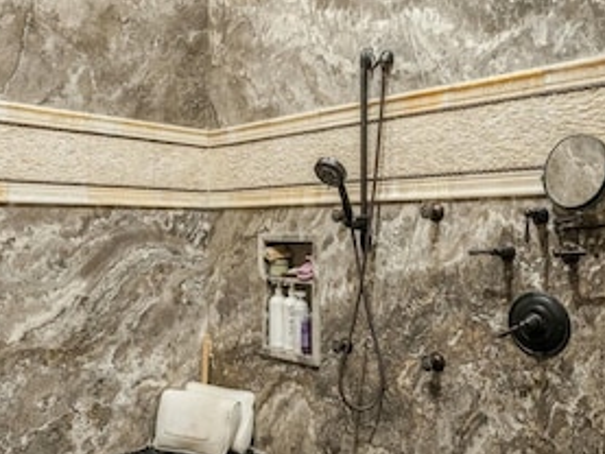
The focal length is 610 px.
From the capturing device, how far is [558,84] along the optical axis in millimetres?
1486

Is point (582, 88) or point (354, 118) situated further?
point (354, 118)

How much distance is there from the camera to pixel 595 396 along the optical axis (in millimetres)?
1410

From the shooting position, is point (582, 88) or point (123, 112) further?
point (123, 112)

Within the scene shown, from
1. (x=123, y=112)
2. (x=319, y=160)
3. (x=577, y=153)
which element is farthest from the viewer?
(x=123, y=112)

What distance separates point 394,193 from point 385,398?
2.10 feet

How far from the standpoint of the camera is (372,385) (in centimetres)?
191

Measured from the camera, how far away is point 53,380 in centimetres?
212

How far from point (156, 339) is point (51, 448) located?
1.66 feet

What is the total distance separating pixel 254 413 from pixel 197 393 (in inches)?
9.0

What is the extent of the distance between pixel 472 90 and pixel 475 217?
0.35m

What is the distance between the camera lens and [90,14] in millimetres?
2223

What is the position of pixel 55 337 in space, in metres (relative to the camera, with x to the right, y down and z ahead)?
(-0.83, 0.38, 2.12)

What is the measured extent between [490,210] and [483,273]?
174 millimetres

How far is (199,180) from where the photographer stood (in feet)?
8.29

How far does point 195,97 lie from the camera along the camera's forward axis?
2532 mm

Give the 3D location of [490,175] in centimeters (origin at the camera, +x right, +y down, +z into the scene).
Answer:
(51, -14, 162)

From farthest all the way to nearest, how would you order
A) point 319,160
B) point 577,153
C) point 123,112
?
point 123,112 > point 319,160 > point 577,153

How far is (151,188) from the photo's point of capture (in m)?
2.39

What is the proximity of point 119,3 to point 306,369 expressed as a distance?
4.91 ft

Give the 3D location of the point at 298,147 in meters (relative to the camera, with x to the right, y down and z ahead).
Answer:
(-0.01, -0.28, 2.18)

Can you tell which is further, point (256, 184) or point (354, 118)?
point (256, 184)

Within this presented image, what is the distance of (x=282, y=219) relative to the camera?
2248mm
